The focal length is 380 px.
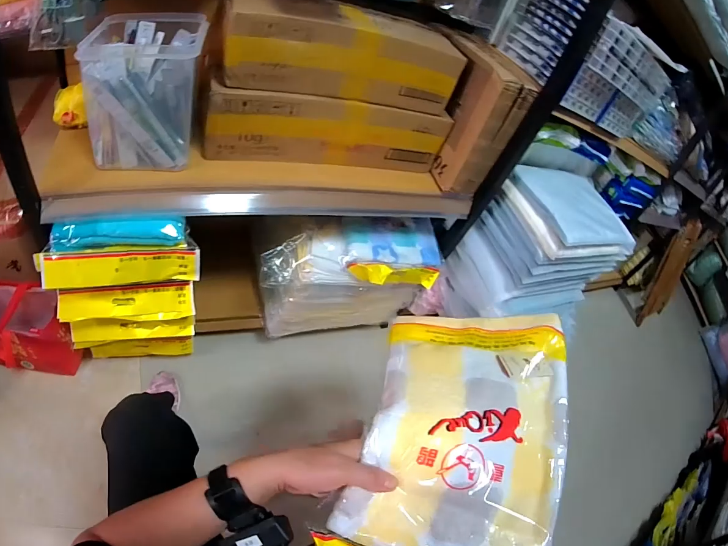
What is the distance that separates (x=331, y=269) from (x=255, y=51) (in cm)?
46.9

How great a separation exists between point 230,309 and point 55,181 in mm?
581

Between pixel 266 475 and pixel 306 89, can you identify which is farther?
pixel 306 89

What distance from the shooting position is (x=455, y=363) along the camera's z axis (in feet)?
1.365

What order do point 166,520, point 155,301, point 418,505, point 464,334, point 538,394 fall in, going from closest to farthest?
point 166,520 → point 418,505 → point 538,394 → point 464,334 → point 155,301

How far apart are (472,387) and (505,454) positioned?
3.24 inches

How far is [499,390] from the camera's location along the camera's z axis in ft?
1.242

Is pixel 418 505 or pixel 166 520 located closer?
pixel 166 520

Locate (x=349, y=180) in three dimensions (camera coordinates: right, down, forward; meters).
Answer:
(-0.026, -0.187, 0.751)

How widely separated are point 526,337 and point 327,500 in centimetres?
30.5

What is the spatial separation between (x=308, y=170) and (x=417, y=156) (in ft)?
0.771

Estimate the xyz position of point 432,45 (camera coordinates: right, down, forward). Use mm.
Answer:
(140, -393, 569)

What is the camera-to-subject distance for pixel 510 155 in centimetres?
72.6

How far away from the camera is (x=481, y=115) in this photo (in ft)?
2.119

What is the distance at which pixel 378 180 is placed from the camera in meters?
0.781

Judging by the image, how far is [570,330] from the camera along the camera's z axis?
109.7 centimetres

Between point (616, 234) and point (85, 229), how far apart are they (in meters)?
1.170

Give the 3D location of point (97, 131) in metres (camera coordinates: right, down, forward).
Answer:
(-0.423, -0.241, 0.470)

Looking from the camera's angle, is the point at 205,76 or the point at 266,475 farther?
the point at 205,76

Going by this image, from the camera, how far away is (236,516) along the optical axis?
28.1cm

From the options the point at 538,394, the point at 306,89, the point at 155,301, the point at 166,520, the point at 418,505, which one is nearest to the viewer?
the point at 166,520

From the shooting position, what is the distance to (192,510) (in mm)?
257

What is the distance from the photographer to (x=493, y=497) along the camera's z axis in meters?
0.293
